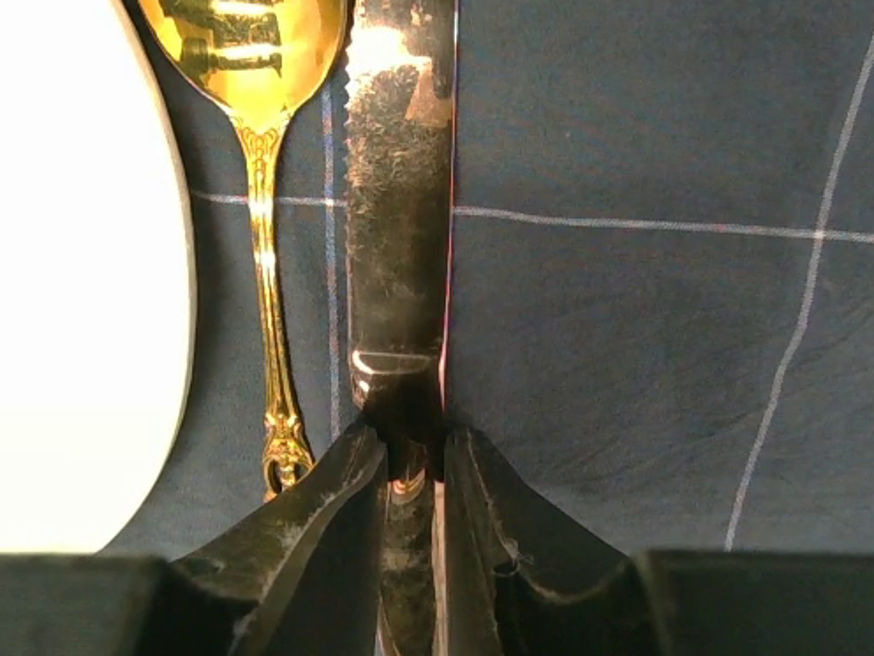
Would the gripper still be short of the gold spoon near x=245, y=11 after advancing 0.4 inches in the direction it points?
yes
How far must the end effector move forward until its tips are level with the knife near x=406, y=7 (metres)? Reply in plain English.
Moving straight along its axis, the tool tip reaches the level of the knife near x=406, y=7 after 0.030 metres.
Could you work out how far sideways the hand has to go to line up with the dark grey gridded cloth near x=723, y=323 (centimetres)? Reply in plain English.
Measured left/right from the fingertips, the dark grey gridded cloth near x=723, y=323 sits 5.8 centimetres to the right.
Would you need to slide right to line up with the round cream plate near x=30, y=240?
no
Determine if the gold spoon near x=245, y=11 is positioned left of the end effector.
yes
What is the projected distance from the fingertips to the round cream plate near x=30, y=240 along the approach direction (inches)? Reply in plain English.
Ignoring sideways offset, the round cream plate near x=30, y=240 is ahead of the fingertips along the gripper's pointing direction by 0.8 inches.
